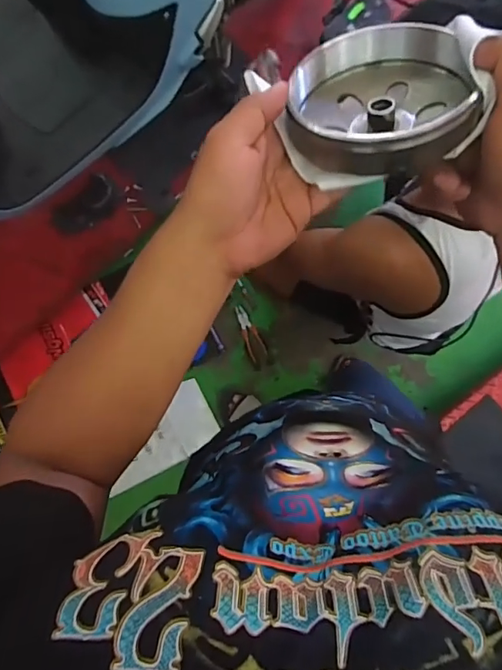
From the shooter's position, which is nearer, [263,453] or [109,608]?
[109,608]

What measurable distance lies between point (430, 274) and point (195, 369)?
0.925 m

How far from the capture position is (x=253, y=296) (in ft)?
4.933

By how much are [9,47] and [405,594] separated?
138.7 centimetres

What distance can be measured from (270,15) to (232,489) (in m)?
1.444

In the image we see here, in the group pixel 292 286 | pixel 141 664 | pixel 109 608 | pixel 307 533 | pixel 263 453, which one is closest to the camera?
pixel 141 664

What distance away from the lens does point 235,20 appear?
133.9 centimetres

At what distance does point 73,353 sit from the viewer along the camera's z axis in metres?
0.364

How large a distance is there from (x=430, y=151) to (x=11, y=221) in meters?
1.262

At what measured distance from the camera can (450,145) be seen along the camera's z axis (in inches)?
12.50

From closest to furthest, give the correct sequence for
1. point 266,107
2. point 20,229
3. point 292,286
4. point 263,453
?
point 266,107, point 263,453, point 292,286, point 20,229

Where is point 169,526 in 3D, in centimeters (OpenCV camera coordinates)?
(-4.6, 10.8, 27.4)

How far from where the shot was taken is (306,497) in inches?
12.38

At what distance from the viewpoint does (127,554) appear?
0.259 m

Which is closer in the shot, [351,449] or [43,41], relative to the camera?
[351,449]

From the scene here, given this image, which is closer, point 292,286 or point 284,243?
point 284,243

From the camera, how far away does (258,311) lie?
4.894 ft

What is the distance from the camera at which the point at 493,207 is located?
13.21 inches

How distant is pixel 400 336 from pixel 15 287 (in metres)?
1.080

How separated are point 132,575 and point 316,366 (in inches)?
50.99

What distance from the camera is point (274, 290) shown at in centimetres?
110.8

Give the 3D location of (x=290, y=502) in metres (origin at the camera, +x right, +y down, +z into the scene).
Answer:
(0.025, 0.106, 0.307)

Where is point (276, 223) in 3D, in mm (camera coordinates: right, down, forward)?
(18, -80, 348)
